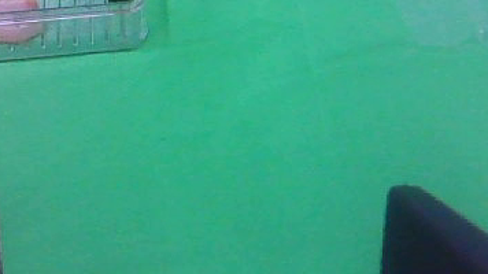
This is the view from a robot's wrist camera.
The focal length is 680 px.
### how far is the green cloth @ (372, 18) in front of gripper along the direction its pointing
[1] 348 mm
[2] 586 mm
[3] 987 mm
[1] 348 mm

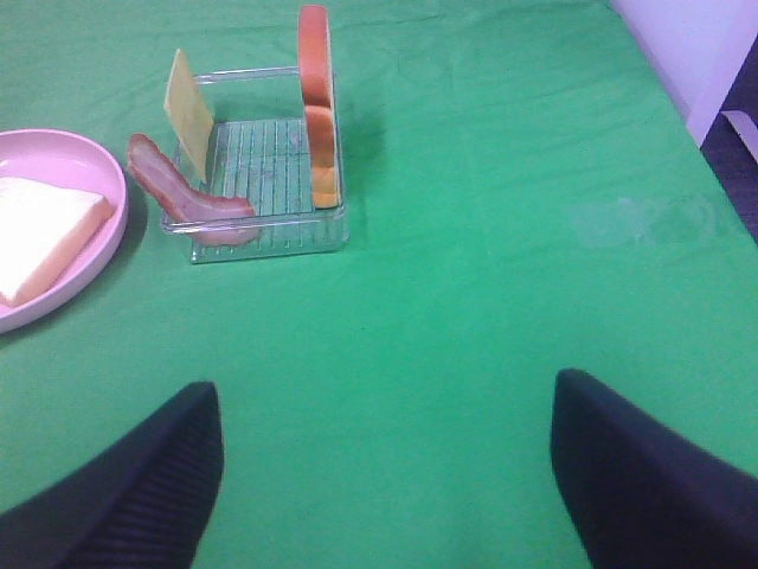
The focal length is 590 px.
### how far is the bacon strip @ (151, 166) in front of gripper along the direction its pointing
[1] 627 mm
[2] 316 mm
[2] 316 mm

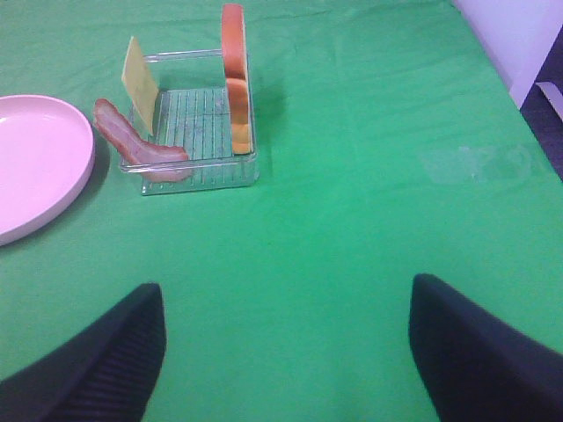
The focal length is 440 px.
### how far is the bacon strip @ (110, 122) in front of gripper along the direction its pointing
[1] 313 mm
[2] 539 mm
[1] 313 mm

